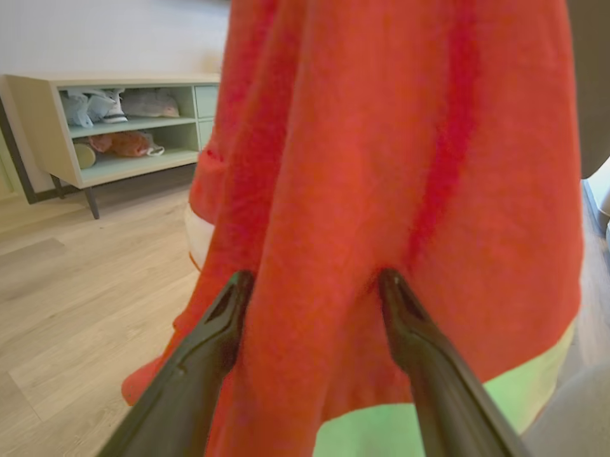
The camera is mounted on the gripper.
As the crow flies, the surface at (100,288) to the shelf at pixel (110,127) is seventy-one centimetres.
The distance from the camera to the shelf at pixel (110,127) comes out to one hundred twenty-six centimetres.
As the crow flies, the surface at (581,427) to the surface at (26,88) is one hundred seventy-six centimetres.
The distance from the camera to the surface at (49,46) comes out to one hundred twenty-six centimetres.
Going straight from the surface at (603,83) to the surface at (115,108) covers one hundred sixty centimetres.
